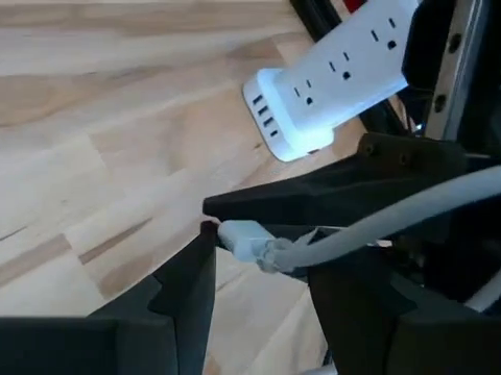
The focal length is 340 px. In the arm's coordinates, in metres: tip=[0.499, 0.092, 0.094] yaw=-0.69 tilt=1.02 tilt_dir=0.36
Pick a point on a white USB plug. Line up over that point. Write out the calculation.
White USB plug: pixel (244, 242)
Spot straight below the gripper: (265, 246)
Offset right in the picture: about -0.011 m
Offset up in the picture: about -0.003 m
Picture right, in the arm's axes = (cos(yaw), sin(yaw)) = (cos(-0.69), sin(-0.69)) = (0.771, -0.637)
Picture up, in the arm's axes = (-sin(yaw), cos(yaw)) = (0.637, 0.771)
Move = offset right * picture right + offset up * picture up = -0.011 * (0.771, -0.637) + (-0.003) * (0.637, 0.771) = (-0.010, 0.005) m
Goal = tip + move = (0.499, 0.092) + (-0.010, 0.005) = (0.489, 0.097) m
Length of the move = sqrt((-0.010)^2 + 0.005^2) = 0.011 m
Lined up before the move (within 0.02 m)? 0.011 < 0.02, so yes
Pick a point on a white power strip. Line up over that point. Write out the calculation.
White power strip: pixel (331, 77)
Spot straight below the gripper: (265, 246)
Offset right in the picture: about 0.106 m
Offset up in the picture: about 0.162 m
Picture right, in the arm's axes = (cos(yaw), sin(yaw)) = (cos(-0.69), sin(-0.69)) = (0.771, -0.637)
Picture up, in the arm's axes = (-sin(yaw), cos(yaw)) = (0.637, 0.771)
Move = offset right * picture right + offset up * picture up = 0.106 * (0.771, -0.637) + 0.162 * (0.637, 0.771) = (0.185, 0.057) m
Goal = tip + move = (0.499, 0.092) + (0.185, 0.057) = (0.684, 0.149) m
Length of the move = sqrt(0.185^2 + 0.057^2) = 0.194 m
Lined up before the move (within 0.02 m)? 0.194 >= 0.02, so no
